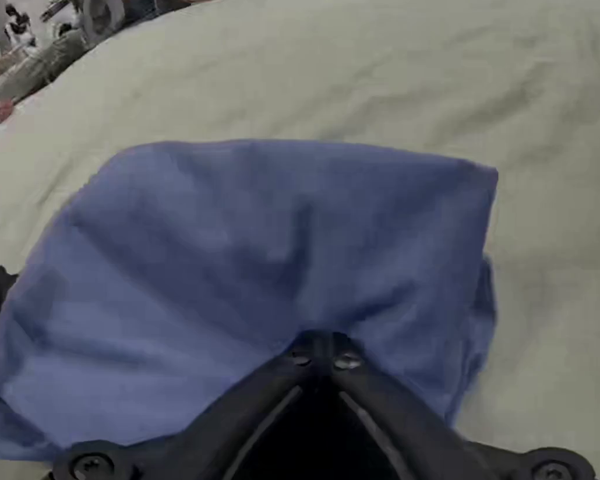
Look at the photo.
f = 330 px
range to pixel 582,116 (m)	0.177
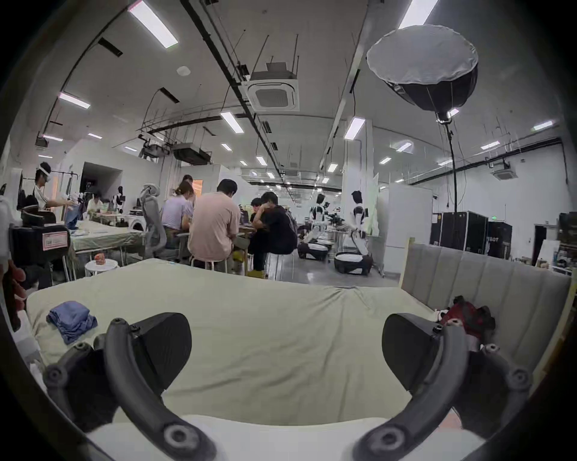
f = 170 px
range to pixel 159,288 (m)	0.691
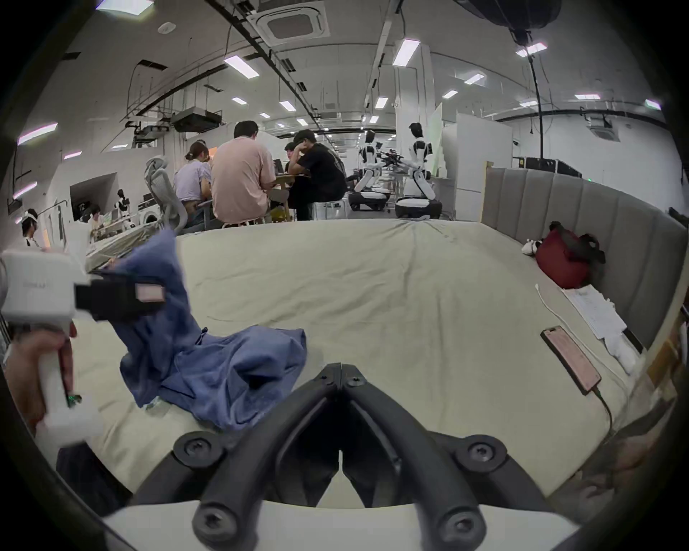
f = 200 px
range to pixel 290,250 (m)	0.640
